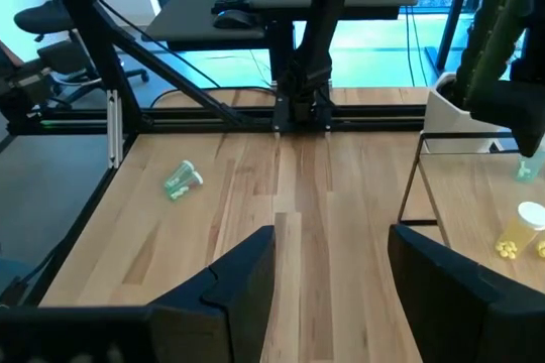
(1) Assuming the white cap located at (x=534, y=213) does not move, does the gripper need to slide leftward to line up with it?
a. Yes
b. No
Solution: b
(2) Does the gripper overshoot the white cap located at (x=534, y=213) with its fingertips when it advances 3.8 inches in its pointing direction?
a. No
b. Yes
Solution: a
